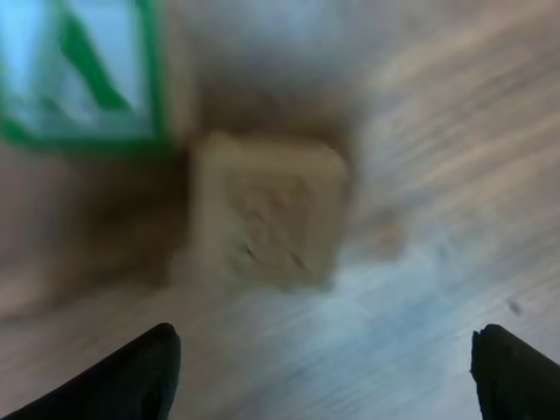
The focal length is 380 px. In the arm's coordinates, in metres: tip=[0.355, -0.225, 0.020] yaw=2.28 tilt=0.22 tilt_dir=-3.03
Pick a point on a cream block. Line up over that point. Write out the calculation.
Cream block: pixel (270, 210)
Going straight down, the gripper lands at: (309, 293)
Error right in the image ≈ -0.011 m
Error up in the image ≈ 0.036 m
Image right, in the arm's axes = (cos(yaw), sin(yaw)) = (cos(2.28), sin(2.28)) = (-0.651, 0.759)
Image up, in the arm's axes = (-sin(yaw), cos(yaw)) = (-0.759, -0.651)
Move = error right × image right + error up × image up = -0.011 × (-0.651, 0.759) + 0.036 × (-0.759, -0.651) = (-0.020, -0.032) m
Target = tip + move = (0.355, -0.225) + (-0.020, -0.032) = (0.335, -0.257) m
Length of the move = √((-0.020)² + (-0.032)²) = 0.038 m
Lined up already (within 0.02 m)? 0.038 ≥ 0.02, so no
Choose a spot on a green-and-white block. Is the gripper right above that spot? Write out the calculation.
Green-and-white block: pixel (71, 70)
Going straight down, the gripper lands at: (309, 293)
Error right in the image ≈ -0.046 m
Error up in the image ≈ 0.063 m
Image right, in the arm's axes = (cos(yaw), sin(yaw)) = (cos(2.28), sin(2.28)) = (-0.651, 0.759)
Image up, in the arm's axes = (-sin(yaw), cos(yaw)) = (-0.759, -0.651)
Move = error right × image right + error up × image up = -0.046 × (-0.651, 0.759) + 0.063 × (-0.759, -0.651) = (-0.018, -0.076) m
Target = tip + move = (0.355, -0.225) + (-0.018, -0.076) = (0.337, -0.301) m
Length of the move = √((-0.018)² + (-0.076)²) = 0.078 m
Lined up (within 0.02 m)? 0.078 ≥ 0.02, so no
